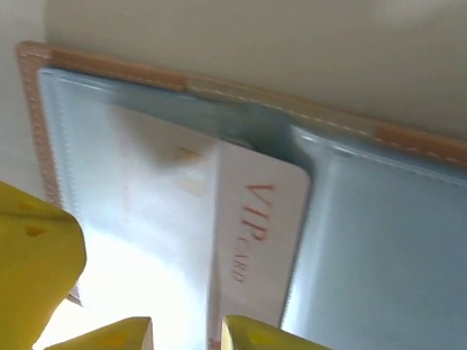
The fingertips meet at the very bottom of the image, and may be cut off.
In gripper coordinates, the offset from the fingertips to the card holder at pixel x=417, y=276 is 4.3 cm right, 1.9 cm up and 0.3 cm back.
